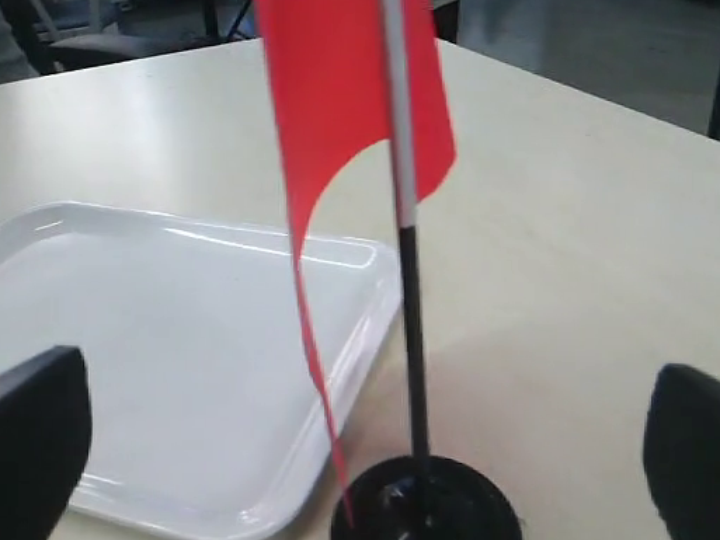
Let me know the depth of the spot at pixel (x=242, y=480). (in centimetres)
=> About 27 centimetres
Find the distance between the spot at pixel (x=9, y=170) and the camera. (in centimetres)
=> About 52 centimetres
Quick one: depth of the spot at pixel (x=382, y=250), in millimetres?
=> About 396 millimetres
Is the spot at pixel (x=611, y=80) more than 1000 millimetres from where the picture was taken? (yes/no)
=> Yes
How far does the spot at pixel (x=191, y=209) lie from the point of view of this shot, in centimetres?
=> About 45 centimetres
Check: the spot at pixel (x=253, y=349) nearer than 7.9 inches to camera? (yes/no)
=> No
